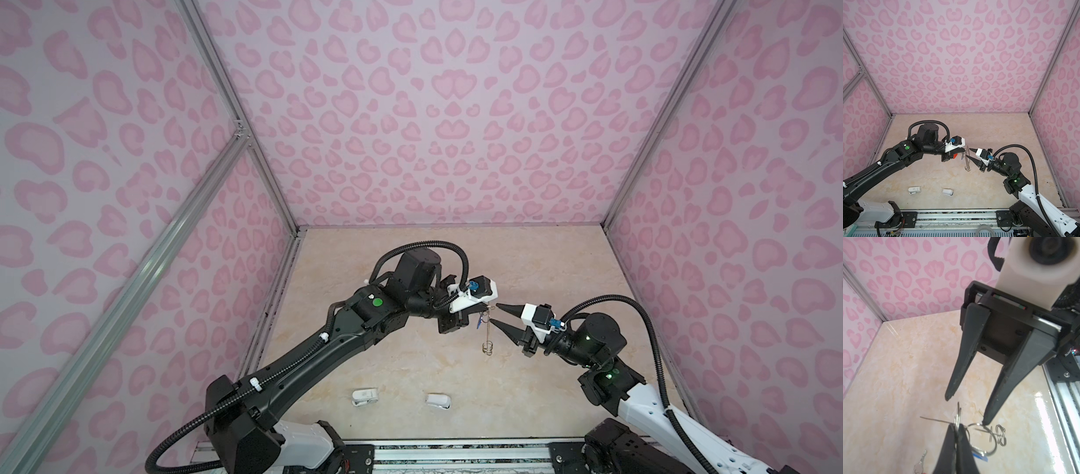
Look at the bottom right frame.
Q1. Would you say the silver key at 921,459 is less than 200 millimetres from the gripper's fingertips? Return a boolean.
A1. false

